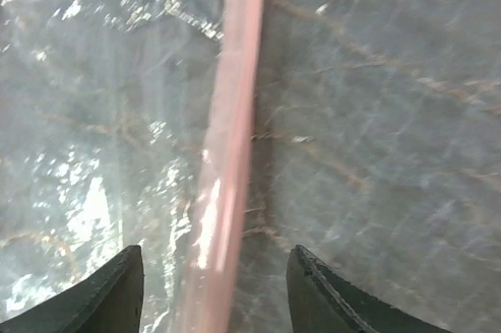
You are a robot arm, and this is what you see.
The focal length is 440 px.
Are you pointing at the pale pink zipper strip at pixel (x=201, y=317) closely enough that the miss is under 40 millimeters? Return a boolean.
false

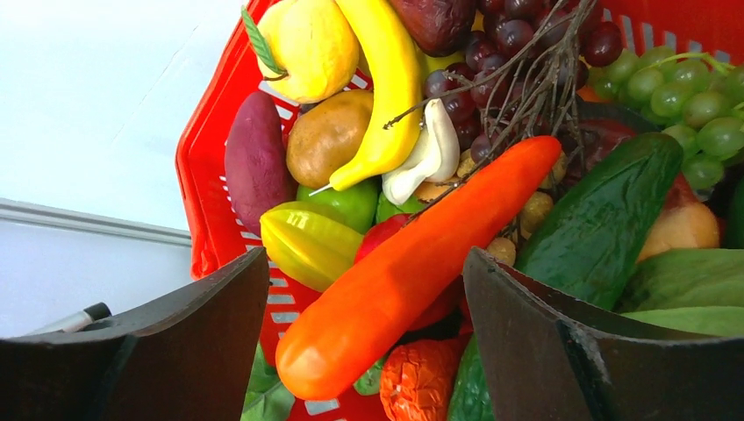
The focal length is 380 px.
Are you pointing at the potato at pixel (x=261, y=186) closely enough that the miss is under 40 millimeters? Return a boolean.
false

